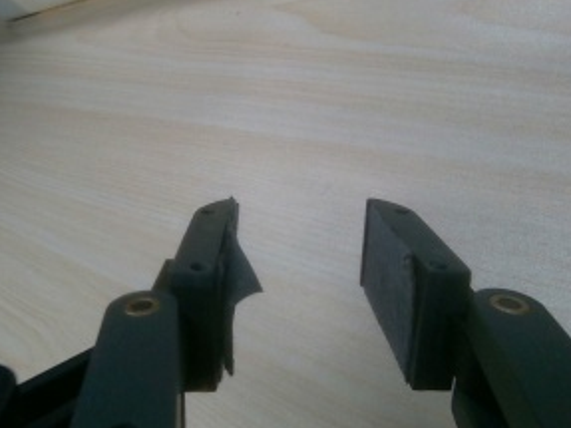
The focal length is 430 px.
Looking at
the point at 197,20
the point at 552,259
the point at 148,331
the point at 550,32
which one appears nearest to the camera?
the point at 148,331

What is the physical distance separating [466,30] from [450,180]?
6.0cm

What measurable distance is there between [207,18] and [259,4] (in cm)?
3.2

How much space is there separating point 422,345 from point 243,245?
0.10 m

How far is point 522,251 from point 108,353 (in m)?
0.11

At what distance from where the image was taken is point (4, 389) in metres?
0.05

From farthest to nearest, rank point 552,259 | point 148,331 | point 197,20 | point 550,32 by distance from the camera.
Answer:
point 197,20 > point 550,32 > point 552,259 > point 148,331

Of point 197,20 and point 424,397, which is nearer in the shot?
point 424,397

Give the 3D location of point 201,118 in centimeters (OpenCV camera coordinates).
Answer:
(-4.0, -4.5, 20.2)

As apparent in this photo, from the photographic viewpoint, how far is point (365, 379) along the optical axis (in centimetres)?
13.1

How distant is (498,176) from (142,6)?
232 mm

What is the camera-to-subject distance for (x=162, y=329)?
62 millimetres

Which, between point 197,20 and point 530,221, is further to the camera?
point 197,20

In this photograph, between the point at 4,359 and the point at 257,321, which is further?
the point at 4,359

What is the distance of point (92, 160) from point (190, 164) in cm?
6.8

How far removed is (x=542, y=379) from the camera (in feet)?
0.18

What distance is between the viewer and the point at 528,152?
5.30 inches

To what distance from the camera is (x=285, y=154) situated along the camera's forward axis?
0.570ft

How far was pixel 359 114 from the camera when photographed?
0.543 feet

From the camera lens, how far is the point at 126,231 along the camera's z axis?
19.5 centimetres

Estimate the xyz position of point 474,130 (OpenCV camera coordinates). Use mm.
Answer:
(62, -27, 144)

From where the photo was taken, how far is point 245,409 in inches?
5.59

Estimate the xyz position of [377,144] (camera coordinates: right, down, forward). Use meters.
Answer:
(0.033, -0.025, 0.158)
